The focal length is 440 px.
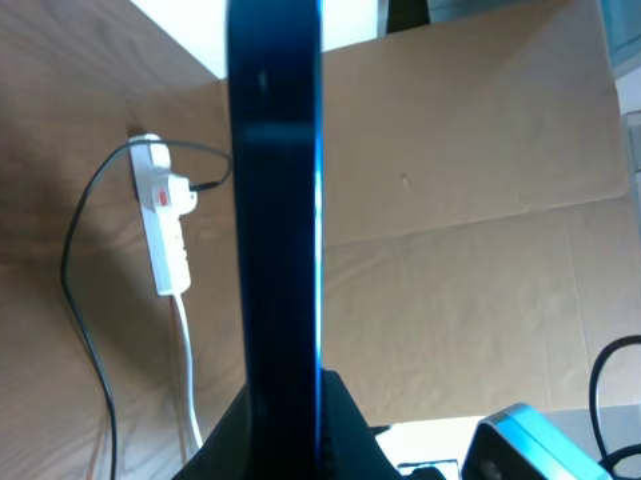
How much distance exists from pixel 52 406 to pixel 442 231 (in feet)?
2.474

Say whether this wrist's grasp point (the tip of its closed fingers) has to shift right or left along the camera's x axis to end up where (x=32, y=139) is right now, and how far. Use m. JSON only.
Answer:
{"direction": "left", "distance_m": 0.251}

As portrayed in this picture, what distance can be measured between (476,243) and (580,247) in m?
0.192

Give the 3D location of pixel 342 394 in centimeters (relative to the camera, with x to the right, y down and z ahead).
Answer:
(0.4, 2.8, 7.9)

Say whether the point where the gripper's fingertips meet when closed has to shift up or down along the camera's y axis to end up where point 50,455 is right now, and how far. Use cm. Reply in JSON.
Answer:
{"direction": "down", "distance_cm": 14.0}

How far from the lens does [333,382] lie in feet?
0.280

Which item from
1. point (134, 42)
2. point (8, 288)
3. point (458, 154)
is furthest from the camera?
point (458, 154)

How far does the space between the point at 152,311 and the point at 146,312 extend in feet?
0.047

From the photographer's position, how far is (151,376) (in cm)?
50.2

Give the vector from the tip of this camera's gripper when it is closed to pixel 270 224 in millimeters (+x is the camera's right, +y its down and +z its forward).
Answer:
(0, -36, -46)

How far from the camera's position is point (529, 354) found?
899mm

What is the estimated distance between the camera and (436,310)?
0.929 metres

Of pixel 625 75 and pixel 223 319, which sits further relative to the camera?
pixel 625 75

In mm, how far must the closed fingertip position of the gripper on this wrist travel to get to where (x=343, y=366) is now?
920

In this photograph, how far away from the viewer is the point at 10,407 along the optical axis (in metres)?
0.307

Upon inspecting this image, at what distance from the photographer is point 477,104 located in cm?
87.9

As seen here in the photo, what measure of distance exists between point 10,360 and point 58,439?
0.084 meters

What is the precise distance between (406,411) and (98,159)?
806mm

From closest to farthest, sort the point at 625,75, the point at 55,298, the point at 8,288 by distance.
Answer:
the point at 8,288
the point at 55,298
the point at 625,75

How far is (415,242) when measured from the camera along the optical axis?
3.033 ft

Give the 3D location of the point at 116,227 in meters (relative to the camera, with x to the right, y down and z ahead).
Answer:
(-0.232, -0.014, 0.483)

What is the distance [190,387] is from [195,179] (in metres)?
0.351

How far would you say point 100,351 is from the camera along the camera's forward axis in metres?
0.419

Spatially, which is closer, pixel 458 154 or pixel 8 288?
pixel 8 288

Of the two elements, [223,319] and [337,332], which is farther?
[337,332]

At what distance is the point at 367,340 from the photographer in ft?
3.160

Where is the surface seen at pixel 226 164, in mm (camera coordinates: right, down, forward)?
(-205, -164, 935)
